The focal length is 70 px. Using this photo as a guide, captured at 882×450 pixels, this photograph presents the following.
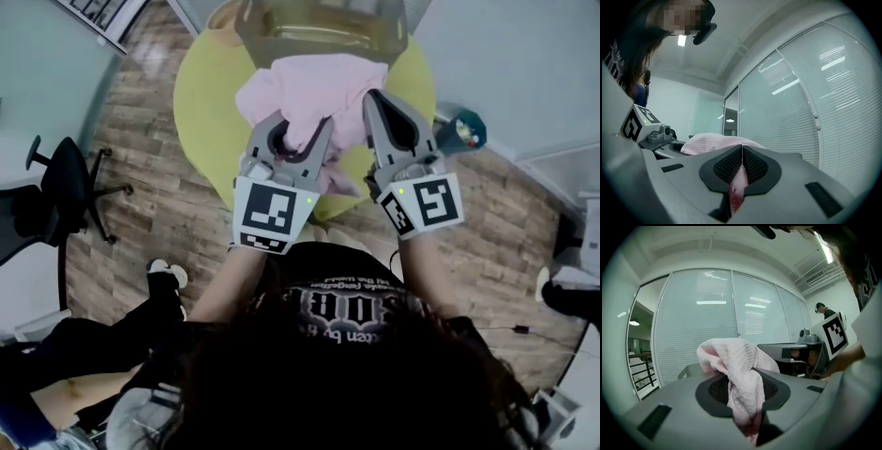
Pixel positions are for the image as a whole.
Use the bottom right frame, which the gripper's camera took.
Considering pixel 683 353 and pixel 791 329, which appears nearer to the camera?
pixel 683 353

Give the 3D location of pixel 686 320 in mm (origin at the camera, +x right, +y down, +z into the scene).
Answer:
(-608, -179, 591)

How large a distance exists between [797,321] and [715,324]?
1.827 meters

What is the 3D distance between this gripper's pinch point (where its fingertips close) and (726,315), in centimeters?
75.6

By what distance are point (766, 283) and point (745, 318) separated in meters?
1.081

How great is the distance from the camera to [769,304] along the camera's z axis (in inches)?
41.53

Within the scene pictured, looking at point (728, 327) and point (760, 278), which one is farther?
point (760, 278)

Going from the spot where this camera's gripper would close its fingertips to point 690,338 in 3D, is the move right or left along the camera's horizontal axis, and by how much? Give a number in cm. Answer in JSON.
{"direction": "left", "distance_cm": 55.8}

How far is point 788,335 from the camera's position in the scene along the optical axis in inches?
45.33

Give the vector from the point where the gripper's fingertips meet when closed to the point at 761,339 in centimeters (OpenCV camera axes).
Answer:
(26.3, -1.1, 78.5)

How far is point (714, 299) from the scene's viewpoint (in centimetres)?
72.6

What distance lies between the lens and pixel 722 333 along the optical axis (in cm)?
73.4

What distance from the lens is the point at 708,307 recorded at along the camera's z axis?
692 millimetres

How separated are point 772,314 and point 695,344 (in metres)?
1.203

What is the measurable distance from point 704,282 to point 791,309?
1.867 m

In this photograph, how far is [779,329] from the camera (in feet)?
3.471

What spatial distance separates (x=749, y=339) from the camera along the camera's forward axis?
0.830 m

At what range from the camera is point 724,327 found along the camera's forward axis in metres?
0.747

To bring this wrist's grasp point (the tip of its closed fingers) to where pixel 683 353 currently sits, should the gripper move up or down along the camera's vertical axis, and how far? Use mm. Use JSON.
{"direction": "down", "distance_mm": 122}

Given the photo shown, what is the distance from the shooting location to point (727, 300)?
792 mm

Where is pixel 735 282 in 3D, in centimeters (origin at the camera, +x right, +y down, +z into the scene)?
(-10.7, -87.5, 87.3)

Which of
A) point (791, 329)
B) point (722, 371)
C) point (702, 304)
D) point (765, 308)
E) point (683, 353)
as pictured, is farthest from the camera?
point (791, 329)

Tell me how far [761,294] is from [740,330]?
0.786 metres

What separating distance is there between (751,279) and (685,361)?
1623 mm

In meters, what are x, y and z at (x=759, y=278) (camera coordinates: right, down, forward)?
(0.360, -1.224, 1.082)

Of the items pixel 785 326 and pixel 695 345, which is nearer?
pixel 695 345

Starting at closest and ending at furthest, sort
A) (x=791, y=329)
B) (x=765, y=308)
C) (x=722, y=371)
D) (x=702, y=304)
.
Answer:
(x=722, y=371), (x=702, y=304), (x=765, y=308), (x=791, y=329)
